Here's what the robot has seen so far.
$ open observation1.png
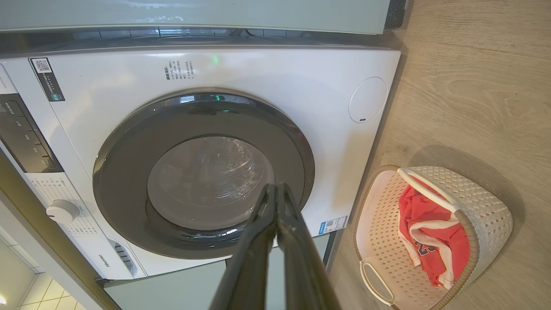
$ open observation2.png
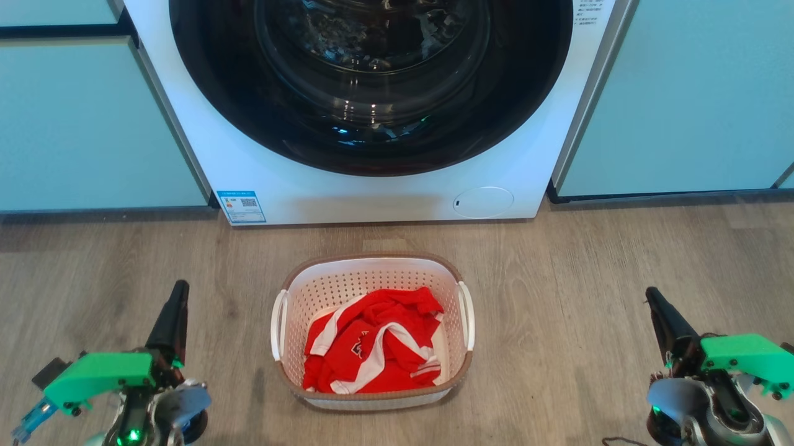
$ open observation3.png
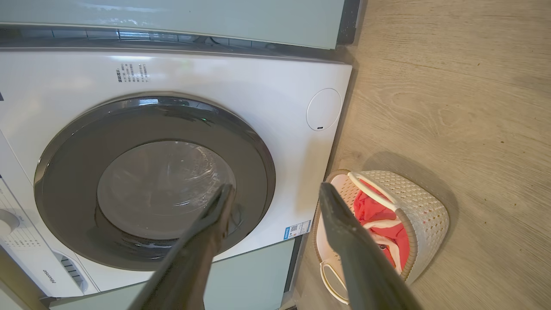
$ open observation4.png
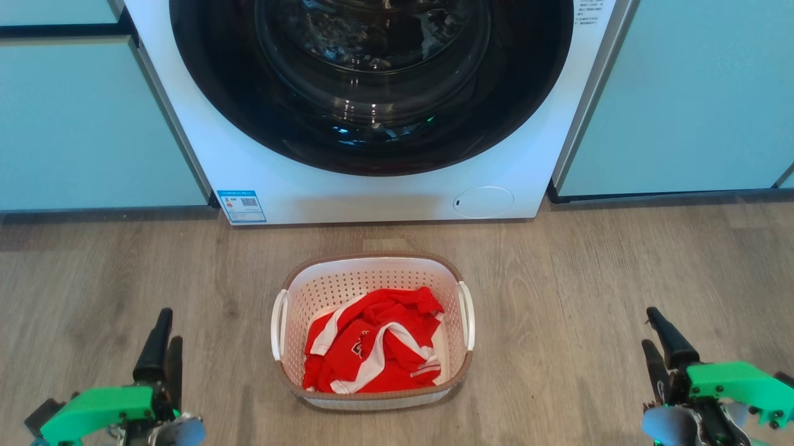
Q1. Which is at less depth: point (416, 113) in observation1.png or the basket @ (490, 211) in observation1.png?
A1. basket @ (490, 211) in observation1.png

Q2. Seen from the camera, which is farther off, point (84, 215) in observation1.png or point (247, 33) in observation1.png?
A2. point (84, 215) in observation1.png

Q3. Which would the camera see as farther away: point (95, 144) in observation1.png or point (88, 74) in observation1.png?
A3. point (95, 144) in observation1.png

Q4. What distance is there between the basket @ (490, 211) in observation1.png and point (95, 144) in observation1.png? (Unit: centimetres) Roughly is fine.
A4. 70

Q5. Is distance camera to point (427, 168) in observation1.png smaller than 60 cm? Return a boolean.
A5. True

